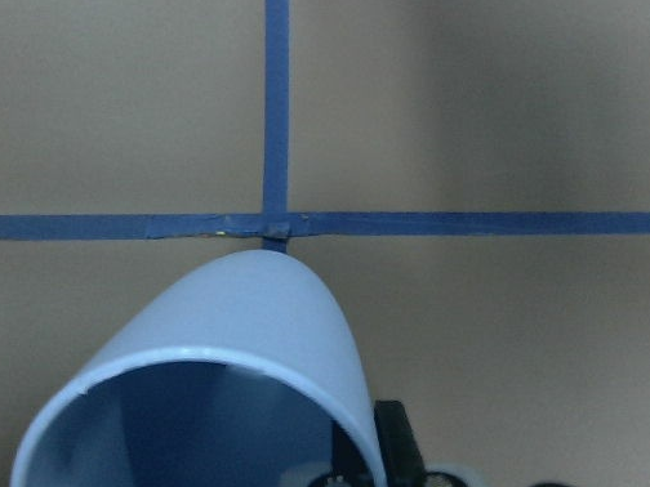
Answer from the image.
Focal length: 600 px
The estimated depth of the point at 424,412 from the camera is 246 millimeters.
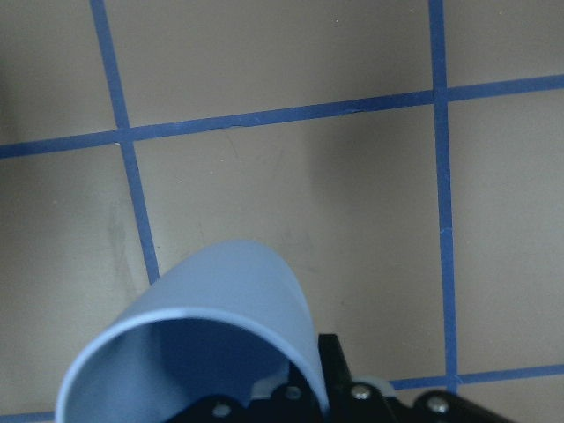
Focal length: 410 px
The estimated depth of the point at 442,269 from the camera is 329 millimeters.
